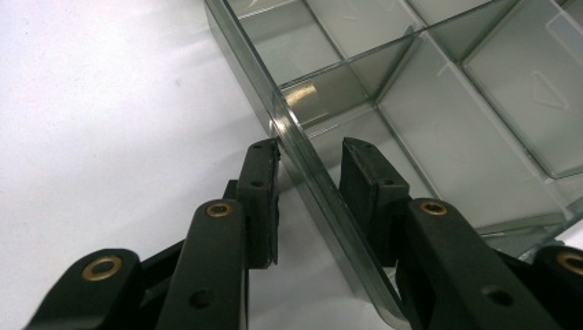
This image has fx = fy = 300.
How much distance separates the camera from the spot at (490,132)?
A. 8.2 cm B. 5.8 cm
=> A
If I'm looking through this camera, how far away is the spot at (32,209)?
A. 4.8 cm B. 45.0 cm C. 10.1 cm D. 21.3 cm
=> C
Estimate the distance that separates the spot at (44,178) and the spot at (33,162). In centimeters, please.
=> 0.8 cm
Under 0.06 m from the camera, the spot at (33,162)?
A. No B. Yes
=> A
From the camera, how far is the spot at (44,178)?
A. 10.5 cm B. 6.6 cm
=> A
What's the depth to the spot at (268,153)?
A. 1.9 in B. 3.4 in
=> B
